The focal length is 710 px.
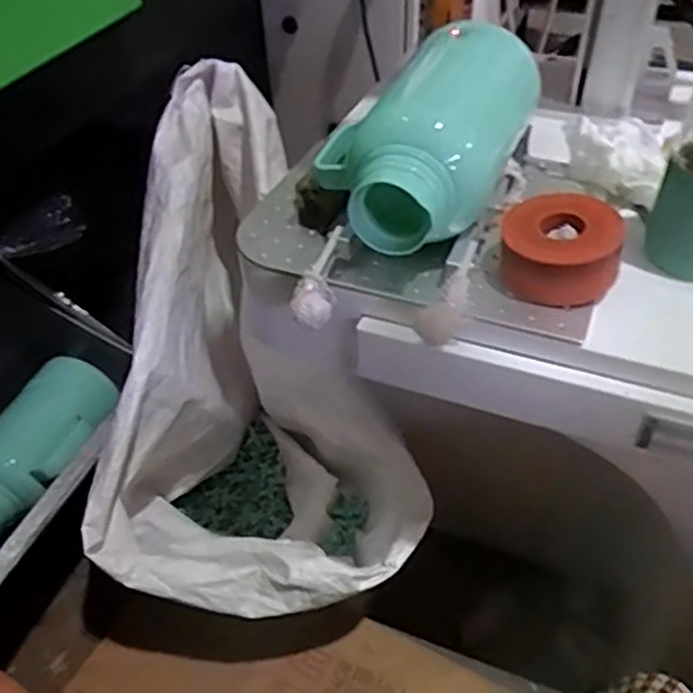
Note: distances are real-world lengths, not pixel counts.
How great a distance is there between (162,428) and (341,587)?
0.306 metres

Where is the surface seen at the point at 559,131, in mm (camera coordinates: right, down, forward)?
(228, -230, 756)

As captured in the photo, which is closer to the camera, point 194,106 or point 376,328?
point 376,328

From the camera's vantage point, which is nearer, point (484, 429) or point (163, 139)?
point (484, 429)

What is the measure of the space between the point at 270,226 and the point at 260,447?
610mm

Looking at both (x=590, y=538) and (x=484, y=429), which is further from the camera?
(x=590, y=538)

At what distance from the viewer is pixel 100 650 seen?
0.951 metres

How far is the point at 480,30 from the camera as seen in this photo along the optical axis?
66.4cm

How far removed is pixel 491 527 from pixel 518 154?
534 millimetres

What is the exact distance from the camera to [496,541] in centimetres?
103.3

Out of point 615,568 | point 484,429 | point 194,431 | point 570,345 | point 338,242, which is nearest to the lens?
point 570,345

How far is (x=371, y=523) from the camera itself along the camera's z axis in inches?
40.46

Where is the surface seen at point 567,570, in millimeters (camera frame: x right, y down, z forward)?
(345, 350, 1107)

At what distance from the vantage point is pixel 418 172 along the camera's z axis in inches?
22.96

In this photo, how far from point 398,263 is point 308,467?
56.9cm

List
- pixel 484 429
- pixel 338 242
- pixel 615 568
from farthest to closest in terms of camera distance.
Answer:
1. pixel 615 568
2. pixel 484 429
3. pixel 338 242

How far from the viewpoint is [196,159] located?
39.96 inches

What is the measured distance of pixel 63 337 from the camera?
1.030 metres

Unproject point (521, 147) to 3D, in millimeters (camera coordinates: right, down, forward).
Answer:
(187, -212, 756)

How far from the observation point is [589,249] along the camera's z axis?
1.900ft

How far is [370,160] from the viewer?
1.856 ft

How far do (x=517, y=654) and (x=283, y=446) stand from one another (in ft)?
1.693

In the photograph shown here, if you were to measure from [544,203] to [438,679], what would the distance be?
0.633 meters
